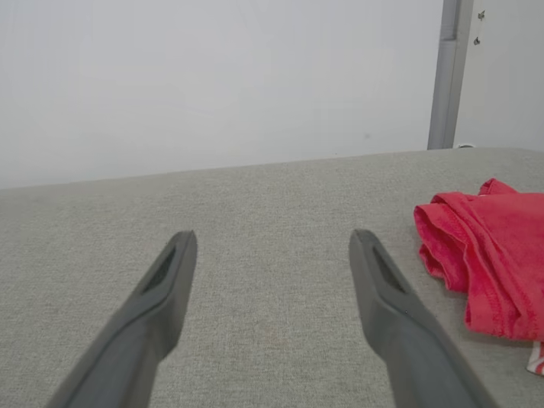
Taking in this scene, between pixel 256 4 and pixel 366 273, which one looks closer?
pixel 366 273

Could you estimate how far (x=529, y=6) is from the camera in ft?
1.782

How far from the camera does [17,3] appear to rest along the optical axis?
51.2cm

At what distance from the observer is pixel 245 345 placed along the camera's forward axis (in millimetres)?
246

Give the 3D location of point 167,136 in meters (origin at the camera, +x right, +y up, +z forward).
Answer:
(-0.180, 0.116, 0.635)

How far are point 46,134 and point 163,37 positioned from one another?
10.68 inches

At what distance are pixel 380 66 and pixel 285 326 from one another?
46.8 cm

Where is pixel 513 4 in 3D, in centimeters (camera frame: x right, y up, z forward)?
(36.1, 29.8, 54.1)

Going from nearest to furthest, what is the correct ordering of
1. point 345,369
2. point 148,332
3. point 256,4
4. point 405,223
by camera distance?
1. point 148,332
2. point 345,369
3. point 405,223
4. point 256,4

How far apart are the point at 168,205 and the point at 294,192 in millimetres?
132

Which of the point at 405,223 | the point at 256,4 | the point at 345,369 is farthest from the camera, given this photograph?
the point at 256,4

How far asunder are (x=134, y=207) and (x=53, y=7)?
360mm

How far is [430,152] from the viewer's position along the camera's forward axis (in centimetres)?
45.5

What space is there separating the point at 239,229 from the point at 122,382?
0.279m

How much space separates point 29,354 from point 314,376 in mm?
194

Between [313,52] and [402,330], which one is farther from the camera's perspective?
[313,52]

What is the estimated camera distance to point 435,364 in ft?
0.228

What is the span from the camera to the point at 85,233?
0.367m

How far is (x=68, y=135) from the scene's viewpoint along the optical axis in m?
0.628

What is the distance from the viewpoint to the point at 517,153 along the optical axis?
45.2 cm

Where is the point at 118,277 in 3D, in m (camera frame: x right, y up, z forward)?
(-0.125, -0.060, 0.308)

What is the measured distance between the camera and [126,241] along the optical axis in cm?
34.9

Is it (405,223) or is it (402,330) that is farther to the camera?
(405,223)
